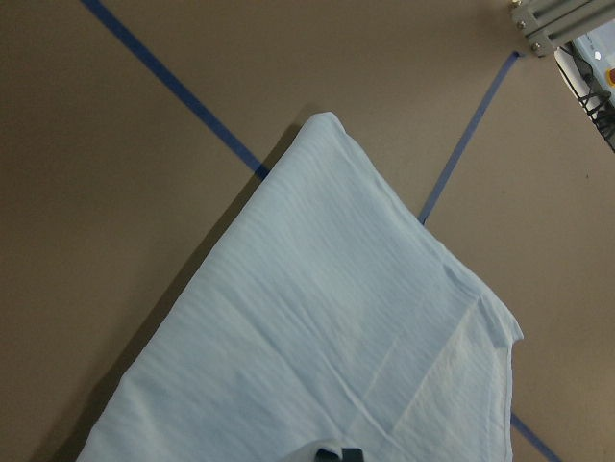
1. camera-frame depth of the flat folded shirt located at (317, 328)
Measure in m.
0.333 meters
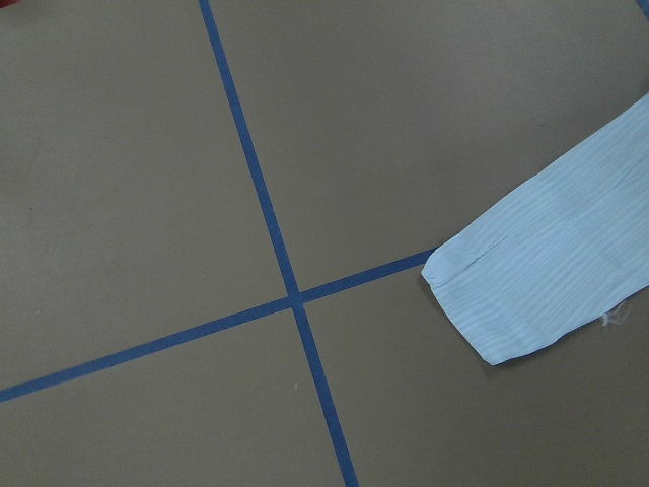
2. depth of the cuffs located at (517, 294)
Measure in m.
0.386 meters
